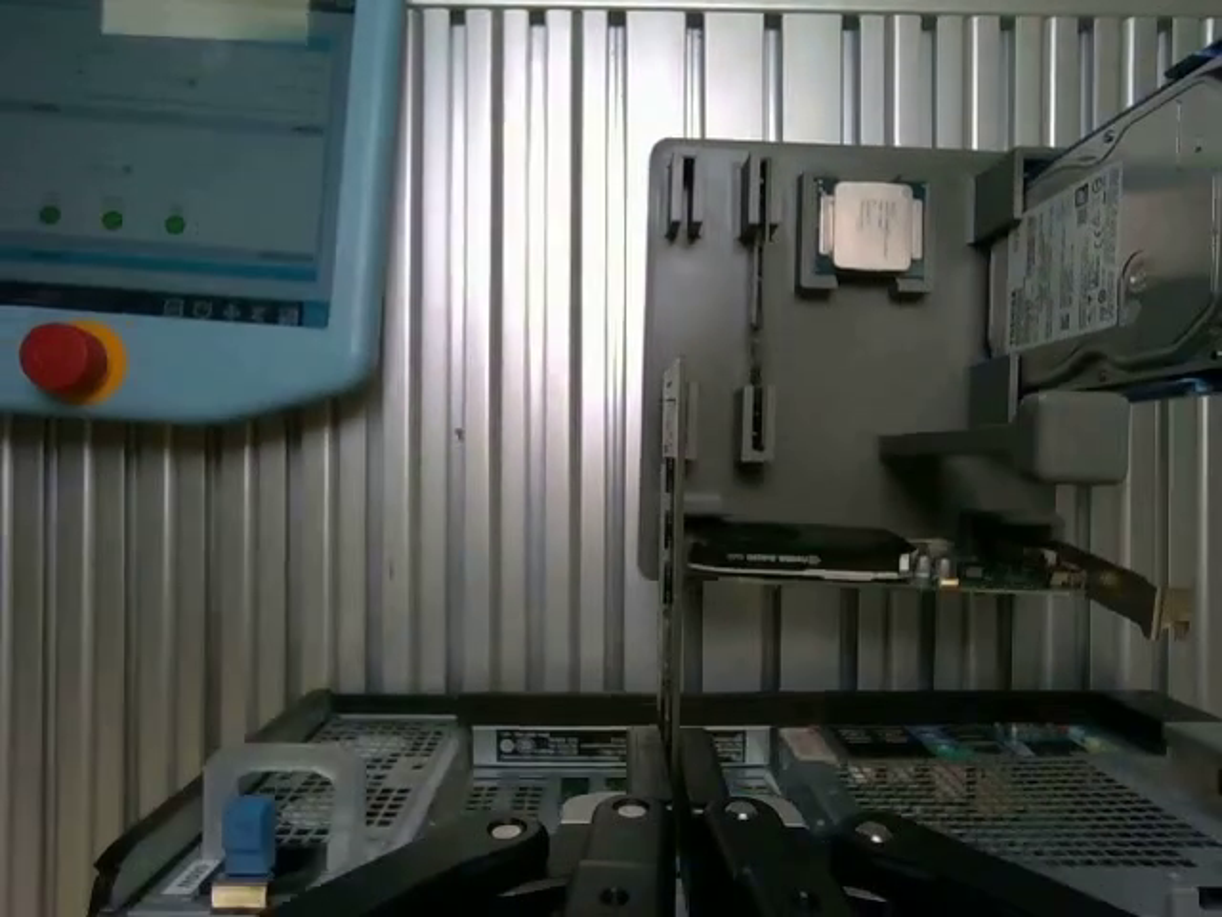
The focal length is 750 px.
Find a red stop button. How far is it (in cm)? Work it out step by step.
Pixel: (62, 354)
Endpoints: (47, 392), (79, 328)
Apparent span = sqrt((79 - 47)^2 + (392 - 328)^2) = 72 px
Actual span ≈ 3.0 cm
Distance = focal length * actual span / apparent span = 750 * 3.0 / 72 = 31.2 cm
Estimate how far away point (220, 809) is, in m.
0.232
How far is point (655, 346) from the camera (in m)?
0.371
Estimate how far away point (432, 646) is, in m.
0.374
